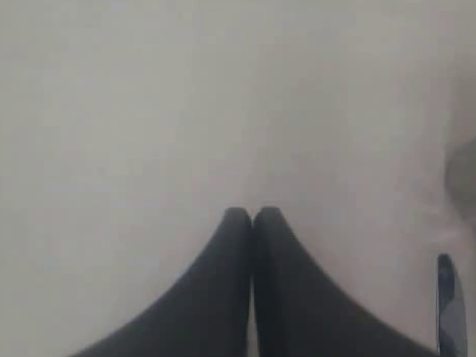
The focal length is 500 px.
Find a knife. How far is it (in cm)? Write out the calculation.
Pixel: (452, 327)
Edge pixels: (437, 311), (463, 310)
Size in pixels = √((463 − 437)² + (311 − 310)²) = 26 px
True size ≈ 1.6 cm
Distance from the camera = focal length × true size / size in pixels = 500 × 1.6 / 26 = 30.8 cm
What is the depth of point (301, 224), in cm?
31.6
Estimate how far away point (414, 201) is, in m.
0.322
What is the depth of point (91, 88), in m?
0.342
